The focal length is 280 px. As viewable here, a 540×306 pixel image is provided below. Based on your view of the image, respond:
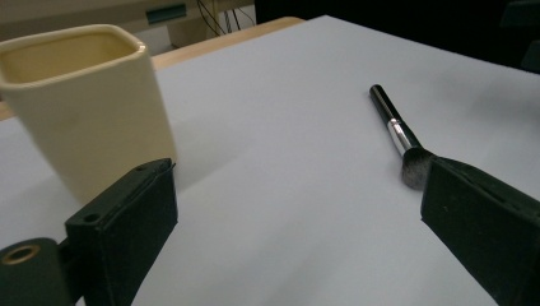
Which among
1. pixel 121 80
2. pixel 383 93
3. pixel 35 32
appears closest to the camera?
pixel 121 80

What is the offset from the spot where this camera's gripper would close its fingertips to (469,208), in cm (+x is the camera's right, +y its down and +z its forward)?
(4.4, 0.9, -3.8)

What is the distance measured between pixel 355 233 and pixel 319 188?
0.049 metres

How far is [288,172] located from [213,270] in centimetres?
10.5

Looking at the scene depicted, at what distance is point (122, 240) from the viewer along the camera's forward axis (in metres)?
0.065

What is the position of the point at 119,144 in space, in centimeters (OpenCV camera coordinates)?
(-10.4, -0.5, 19.0)

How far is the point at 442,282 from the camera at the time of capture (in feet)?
0.582

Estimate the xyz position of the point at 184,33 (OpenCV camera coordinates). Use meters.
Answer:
(-0.573, -0.799, 1.850)

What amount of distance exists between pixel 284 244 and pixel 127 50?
18.3 centimetres

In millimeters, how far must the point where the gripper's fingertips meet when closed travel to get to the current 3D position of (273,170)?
138

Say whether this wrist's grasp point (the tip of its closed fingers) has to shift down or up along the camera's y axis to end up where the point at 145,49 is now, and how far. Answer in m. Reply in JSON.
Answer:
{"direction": "up", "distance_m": 0.073}

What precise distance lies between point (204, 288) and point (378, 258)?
0.118 metres

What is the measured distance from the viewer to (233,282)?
0.175m

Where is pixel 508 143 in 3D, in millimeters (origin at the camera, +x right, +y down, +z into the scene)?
(251, -9, 286)

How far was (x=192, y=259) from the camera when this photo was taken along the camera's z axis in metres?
0.186

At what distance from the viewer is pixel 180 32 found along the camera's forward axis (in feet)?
6.163

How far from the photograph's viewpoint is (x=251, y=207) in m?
0.219

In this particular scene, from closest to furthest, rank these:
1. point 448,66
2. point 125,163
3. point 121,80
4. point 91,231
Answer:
point 91,231, point 121,80, point 125,163, point 448,66

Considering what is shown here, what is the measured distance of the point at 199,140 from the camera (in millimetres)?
278

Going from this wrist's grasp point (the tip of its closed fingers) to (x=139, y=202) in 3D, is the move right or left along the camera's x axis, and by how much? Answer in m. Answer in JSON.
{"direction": "left", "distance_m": 0.045}

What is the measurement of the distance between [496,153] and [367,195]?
15.5 centimetres

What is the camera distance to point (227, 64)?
0.412 meters

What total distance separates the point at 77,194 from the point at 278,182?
0.499 feet

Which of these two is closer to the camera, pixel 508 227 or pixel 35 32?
pixel 508 227

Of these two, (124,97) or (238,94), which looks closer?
(124,97)

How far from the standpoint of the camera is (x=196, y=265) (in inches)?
7.20

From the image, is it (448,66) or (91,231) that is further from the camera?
(448,66)
